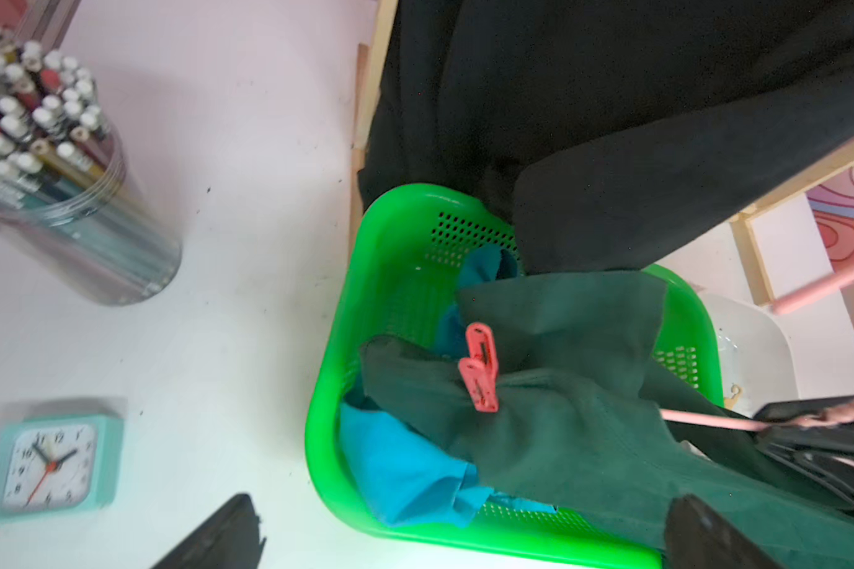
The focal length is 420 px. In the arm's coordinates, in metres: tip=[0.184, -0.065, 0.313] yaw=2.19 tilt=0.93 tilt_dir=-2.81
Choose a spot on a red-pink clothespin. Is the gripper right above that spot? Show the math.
Red-pink clothespin: at (480, 368)
Where the gripper would land: (344, 491)
Offset right in the picture ≈ 0.045 m
Offset up in the picture ≈ 0.054 m
Picture right, in the arm's axes = (cos(yaw), sin(yaw)) = (cos(2.19), sin(2.19)) = (-0.580, 0.814)
Picture up, in the arm's axes = (-sin(yaw), cos(yaw)) = (-0.814, -0.580)
Move = offset right × picture right + offset up × picture up = 0.045 × (-0.580, 0.814) + 0.054 × (-0.814, -0.580) = (-0.070, 0.005) m
New position = tip + move = (0.184, -0.065) + (-0.070, 0.005) = (0.114, -0.060) m
Length of the move = √((-0.070)² + 0.005²) = 0.070 m
Lined up (within 0.02 m)? 0.070 ≥ 0.02, so no
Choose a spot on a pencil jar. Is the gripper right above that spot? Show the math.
Pencil jar: at (22, 154)
Where the gripper would land: (344, 491)
Offset right in the picture ≈ -0.174 m
Offset up in the picture ≈ 0.139 m
Picture right, in the arm's axes = (cos(yaw), sin(yaw)) = (cos(2.19), sin(2.19)) = (-0.580, 0.814)
Picture up, in the arm's axes = (-sin(yaw), cos(yaw)) = (-0.814, -0.580)
Move = offset right × picture right + offset up × picture up = -0.174 × (-0.580, 0.814) + 0.139 × (-0.814, -0.580) = (-0.012, -0.222) m
New position = tip + move = (0.184, -0.065) + (-0.012, -0.222) = (0.172, -0.287) m
Length of the move = √((-0.012)² + (-0.222)²) = 0.222 m
Lined up (within 0.02 m)? 0.222 ≥ 0.02, so no
